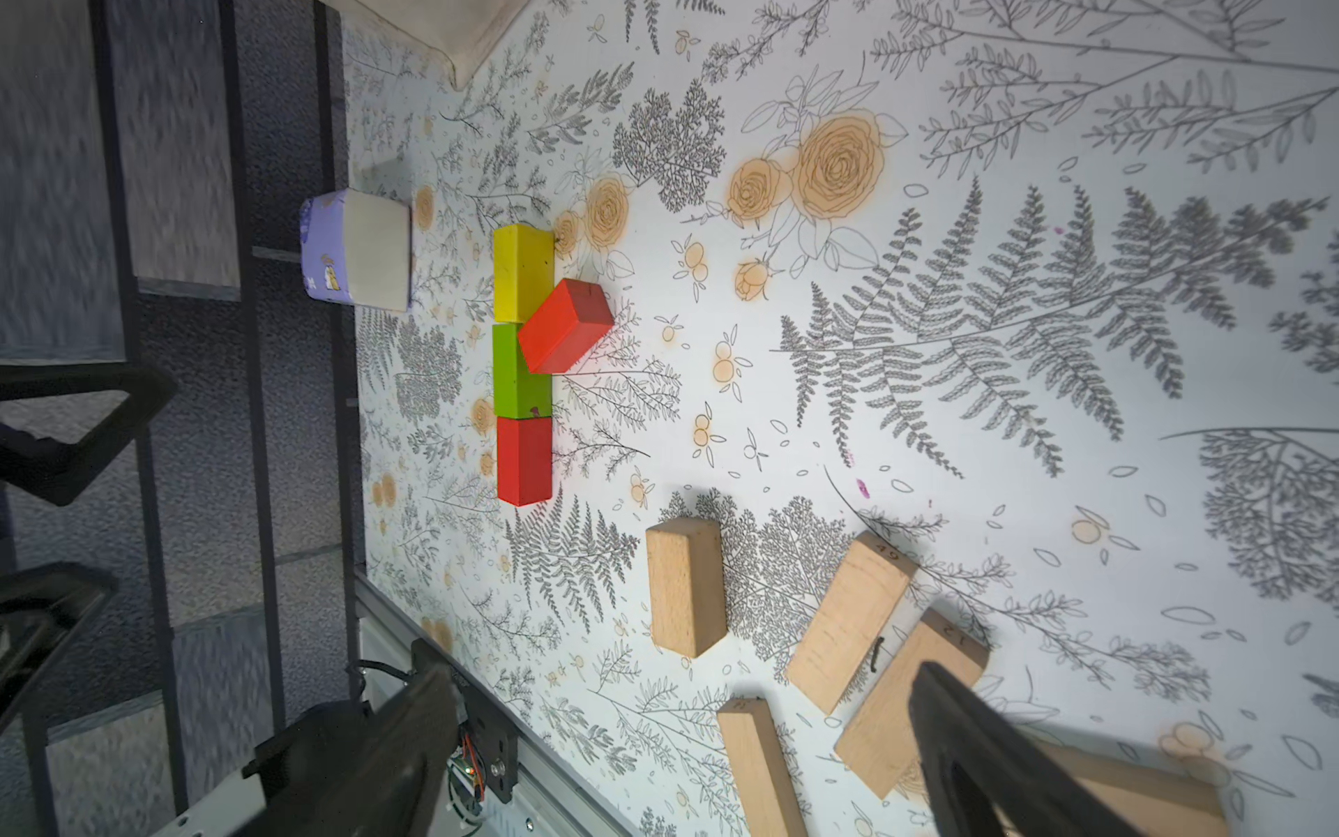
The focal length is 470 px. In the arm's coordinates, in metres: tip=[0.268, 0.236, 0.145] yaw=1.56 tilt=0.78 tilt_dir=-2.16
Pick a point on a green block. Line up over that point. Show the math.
Green block: at (523, 393)
Where the gripper would land: (878, 535)
Offset right in the picture ≈ -0.231 m
Offset up in the picture ≈ 0.052 m
Picture right, in the arm's axes = (cos(yaw), sin(yaw)) = (cos(1.56), sin(1.56)) = (0.011, 1.000)
Picture up, in the arm's axes = (-sin(yaw), cos(yaw)) = (-1.000, 0.011)
Move = offset right × picture right + offset up × picture up = -0.231 × (0.011, 1.000) + 0.052 × (-1.000, 0.011) = (-0.055, -0.230) m
Goal = tip + move = (0.268, 0.236) + (-0.055, -0.230) = (0.213, 0.006) m
Distance to move = √((-0.055)² + (-0.230)²) = 0.236 m
Already lined up (within 0.02 m)? 0.236 ≥ 0.02, so no
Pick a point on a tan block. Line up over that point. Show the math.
Tan block: at (872, 579)
Where the gripper would land: (878, 535)
Offset right in the picture ≈ 0.000 m
Offset up in the picture ≈ -0.015 m
Picture right, in the arm's axes = (cos(yaw), sin(yaw)) = (cos(1.56), sin(1.56)) = (0.011, 1.000)
Picture up, in the arm's axes = (-sin(yaw), cos(yaw)) = (-1.000, 0.011)
Move = offset right × picture right + offset up × picture up = 0.000 × (0.011, 1.000) + (-0.015) × (-1.000, 0.011) = (0.015, 0.000) m
Goal = tip + move = (0.268, 0.236) + (0.015, 0.000) = (0.283, 0.236) m
Distance to move = √(0.015² + 0.000²) = 0.015 m
Already lined up (within 0.02 m)? 0.015 < 0.02, so yes
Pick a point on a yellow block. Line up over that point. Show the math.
Yellow block: at (523, 245)
Where the gripper would land: (878, 535)
Offset right in the picture ≈ -0.224 m
Offset up in the picture ≈ 0.143 m
Picture right, in the arm's axes = (cos(yaw), sin(yaw)) = (cos(1.56), sin(1.56)) = (0.011, 1.000)
Picture up, in the arm's axes = (-sin(yaw), cos(yaw)) = (-1.000, 0.011)
Move = offset right × picture right + offset up × picture up = -0.224 × (0.011, 1.000) + 0.143 × (-1.000, 0.011) = (-0.145, -0.222) m
Goal = tip + move = (0.268, 0.236) + (-0.145, -0.222) = (0.123, 0.014) m
Distance to move = √((-0.145)² + (-0.222)²) = 0.265 m
Already lined up (within 0.02 m)? 0.265 ≥ 0.02, so no
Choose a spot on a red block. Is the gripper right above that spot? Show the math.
Red block: at (569, 323)
Where the gripper would land: (878, 535)
Offset right in the picture ≈ -0.172 m
Offset up in the picture ≈ 0.091 m
Picture right, in the arm's axes = (cos(yaw), sin(yaw)) = (cos(1.56), sin(1.56)) = (0.011, 1.000)
Picture up, in the arm's axes = (-sin(yaw), cos(yaw)) = (-1.000, 0.011)
Move = offset right × picture right + offset up × picture up = -0.172 × (0.011, 1.000) + 0.091 × (-1.000, 0.011) = (-0.093, -0.171) m
Goal = tip + move = (0.268, 0.236) + (-0.093, -0.171) = (0.175, 0.065) m
Distance to move = √((-0.093)² + (-0.171)²) = 0.195 m
Lined up (within 0.02 m)? 0.195 ≥ 0.02, so no
